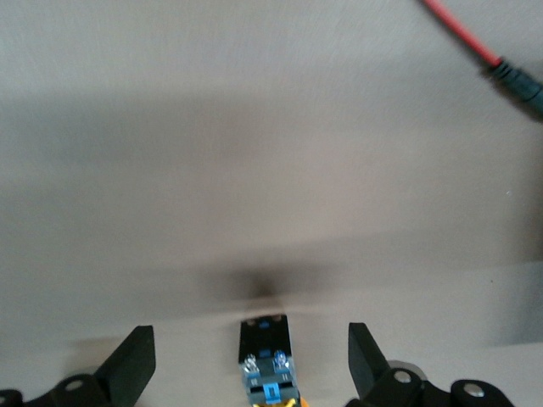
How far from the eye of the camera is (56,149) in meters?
0.156

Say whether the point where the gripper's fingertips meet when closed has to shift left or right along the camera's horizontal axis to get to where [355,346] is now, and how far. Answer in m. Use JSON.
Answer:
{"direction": "right", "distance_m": 0.044}

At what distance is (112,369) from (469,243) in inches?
7.58

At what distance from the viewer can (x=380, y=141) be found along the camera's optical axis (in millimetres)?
164

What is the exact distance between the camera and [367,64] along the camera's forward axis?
0.149m

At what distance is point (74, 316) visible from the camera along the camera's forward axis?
19.7 centimetres

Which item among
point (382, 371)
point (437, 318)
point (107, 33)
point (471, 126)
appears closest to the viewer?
point (382, 371)

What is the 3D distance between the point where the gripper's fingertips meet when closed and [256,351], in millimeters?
27

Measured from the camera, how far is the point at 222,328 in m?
0.209

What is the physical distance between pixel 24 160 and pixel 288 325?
172 mm

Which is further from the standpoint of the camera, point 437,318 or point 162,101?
point 437,318

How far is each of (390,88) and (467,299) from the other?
0.481 feet

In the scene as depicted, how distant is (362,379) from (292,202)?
0.289 feet

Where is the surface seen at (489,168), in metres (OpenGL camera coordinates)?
(0.115, 0.021, -0.174)

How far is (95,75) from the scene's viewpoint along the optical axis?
0.472 ft

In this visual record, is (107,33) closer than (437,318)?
Yes

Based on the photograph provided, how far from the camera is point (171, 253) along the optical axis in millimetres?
183

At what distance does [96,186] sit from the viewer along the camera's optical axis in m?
0.165

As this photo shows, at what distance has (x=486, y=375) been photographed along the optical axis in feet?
0.795

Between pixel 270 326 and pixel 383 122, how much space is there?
0.132m

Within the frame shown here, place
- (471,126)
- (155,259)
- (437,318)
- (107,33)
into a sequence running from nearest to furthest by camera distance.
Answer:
(107,33), (471,126), (155,259), (437,318)

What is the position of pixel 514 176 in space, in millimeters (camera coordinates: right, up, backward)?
(130, 16, -177)

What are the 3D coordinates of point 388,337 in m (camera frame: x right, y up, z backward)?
(0.077, -0.088, -0.220)

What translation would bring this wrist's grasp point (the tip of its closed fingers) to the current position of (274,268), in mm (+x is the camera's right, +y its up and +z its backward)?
(11, 27, -28)

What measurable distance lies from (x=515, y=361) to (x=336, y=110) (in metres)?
0.230

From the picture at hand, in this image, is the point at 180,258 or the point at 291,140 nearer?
the point at 291,140

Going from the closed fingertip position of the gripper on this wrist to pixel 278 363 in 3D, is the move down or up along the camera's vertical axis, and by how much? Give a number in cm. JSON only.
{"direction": "down", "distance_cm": 2.4}
